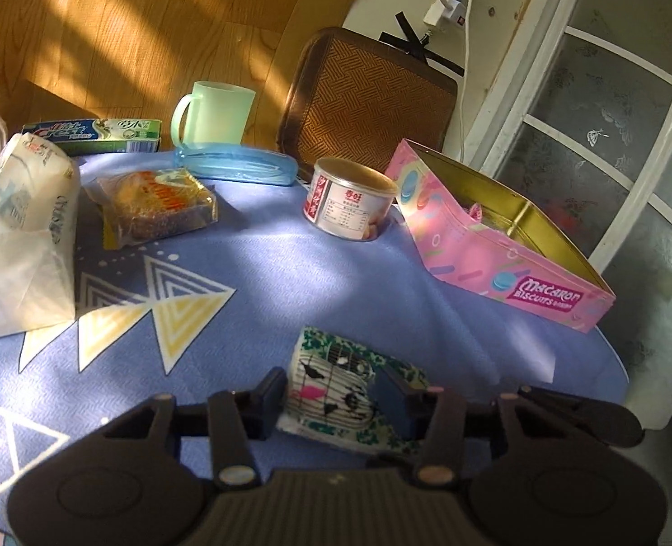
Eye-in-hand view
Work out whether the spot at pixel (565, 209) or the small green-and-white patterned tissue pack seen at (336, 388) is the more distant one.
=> the spot at pixel (565, 209)
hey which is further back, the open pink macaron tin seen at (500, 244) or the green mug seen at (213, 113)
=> the green mug
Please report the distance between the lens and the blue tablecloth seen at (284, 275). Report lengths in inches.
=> 9.6 in
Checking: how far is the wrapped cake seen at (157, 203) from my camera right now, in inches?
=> 8.3 in
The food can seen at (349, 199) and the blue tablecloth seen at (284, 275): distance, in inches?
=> 4.0 in
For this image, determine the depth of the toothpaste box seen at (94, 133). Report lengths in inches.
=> 12.3 in
